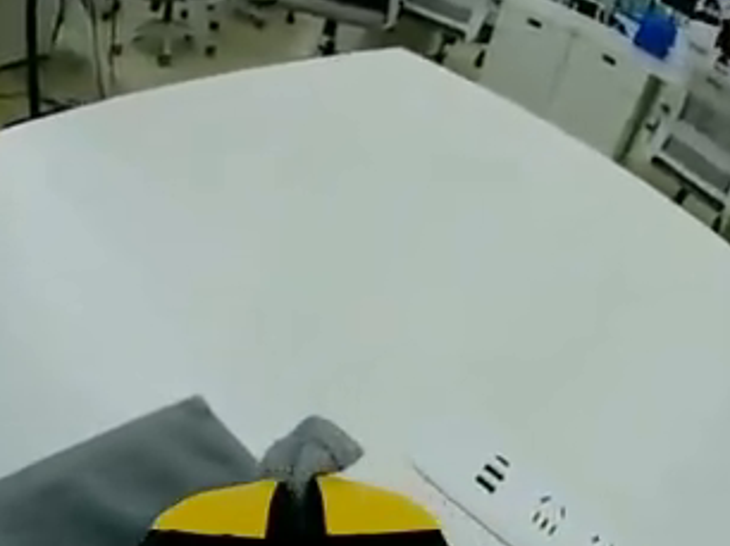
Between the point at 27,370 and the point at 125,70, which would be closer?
the point at 27,370

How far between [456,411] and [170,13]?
2.73 m

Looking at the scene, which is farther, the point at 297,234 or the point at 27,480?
the point at 297,234

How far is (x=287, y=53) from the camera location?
275.4cm

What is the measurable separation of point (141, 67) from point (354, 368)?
245.4 centimetres

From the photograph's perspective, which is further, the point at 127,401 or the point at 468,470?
the point at 468,470

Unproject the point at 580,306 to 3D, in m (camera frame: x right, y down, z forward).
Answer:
(0.182, 0.028, 0.398)

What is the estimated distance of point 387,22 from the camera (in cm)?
210.3

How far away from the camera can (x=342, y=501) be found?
0.10m

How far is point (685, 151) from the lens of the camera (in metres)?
1.90

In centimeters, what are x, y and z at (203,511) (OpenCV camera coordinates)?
(-3.1, 4.8, 9.0)

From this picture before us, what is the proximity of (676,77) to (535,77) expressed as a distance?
2.417ft

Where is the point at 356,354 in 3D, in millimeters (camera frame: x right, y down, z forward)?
(-4, 48, 300)

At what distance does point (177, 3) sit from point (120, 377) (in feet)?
10.96

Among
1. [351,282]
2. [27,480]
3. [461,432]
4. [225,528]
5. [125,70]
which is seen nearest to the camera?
[225,528]

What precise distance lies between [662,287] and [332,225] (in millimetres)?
346

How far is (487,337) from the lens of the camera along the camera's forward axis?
0.34 meters

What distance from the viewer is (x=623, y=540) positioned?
243 millimetres

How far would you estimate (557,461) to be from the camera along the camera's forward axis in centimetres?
27.7

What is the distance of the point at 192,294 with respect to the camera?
0.30 m

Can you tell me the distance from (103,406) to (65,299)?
3.23 inches

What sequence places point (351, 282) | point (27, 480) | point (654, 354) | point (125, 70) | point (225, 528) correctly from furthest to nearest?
point (125, 70)
point (654, 354)
point (351, 282)
point (27, 480)
point (225, 528)

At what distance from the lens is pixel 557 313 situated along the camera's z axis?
38.2cm
